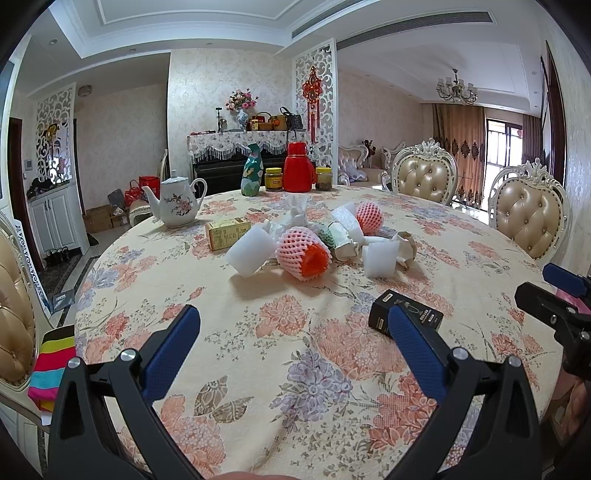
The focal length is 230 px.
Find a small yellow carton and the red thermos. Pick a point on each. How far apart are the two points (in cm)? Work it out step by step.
Small yellow carton: pixel (226, 233), depth ~ 48.0 cm
Red thermos: pixel (297, 168), depth ~ 100.4 cm
Gap across the image ~ 35.7 cm
Depth gap = 100.4 - 48.0 = 52.4 cm
Straight-line distance = sqrt(gap across the image**2 + depth gap**2) = sqrt(35.7**2 + 52.4**2) = 63.4 cm
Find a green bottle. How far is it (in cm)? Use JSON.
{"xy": [252, 175], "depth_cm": 95.1}
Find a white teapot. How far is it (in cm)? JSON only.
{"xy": [173, 203], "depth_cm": 57.7}
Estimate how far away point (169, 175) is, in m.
2.473
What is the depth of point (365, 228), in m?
0.538
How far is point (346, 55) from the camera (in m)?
2.672
